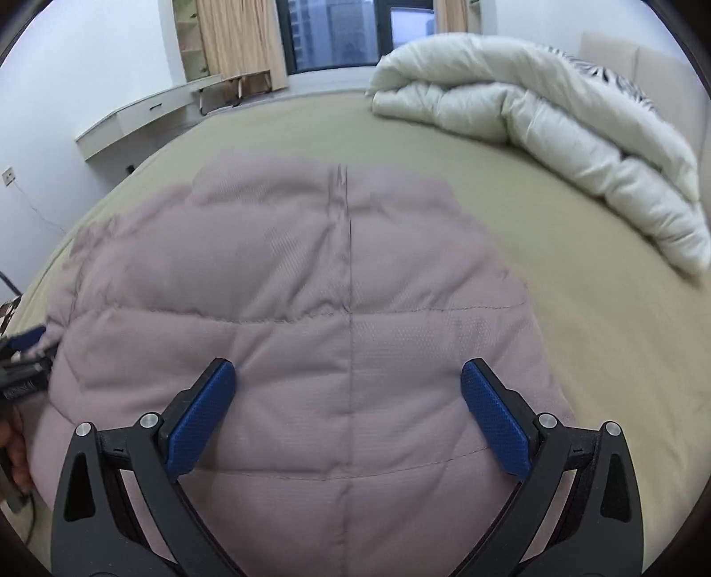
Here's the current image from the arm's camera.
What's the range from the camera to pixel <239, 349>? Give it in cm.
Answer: Approximately 13 centimetres.
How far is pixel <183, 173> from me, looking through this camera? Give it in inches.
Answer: Pixel <183, 173> sits about 19 inches away.
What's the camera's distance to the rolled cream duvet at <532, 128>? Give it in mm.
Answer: Roughly 361 millimetres from the viewpoint.
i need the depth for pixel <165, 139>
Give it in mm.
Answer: Looks like 1688 millimetres.
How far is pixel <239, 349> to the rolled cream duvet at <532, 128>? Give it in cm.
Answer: Estimated: 56 centimetres.
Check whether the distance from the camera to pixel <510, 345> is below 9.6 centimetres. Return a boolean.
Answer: False
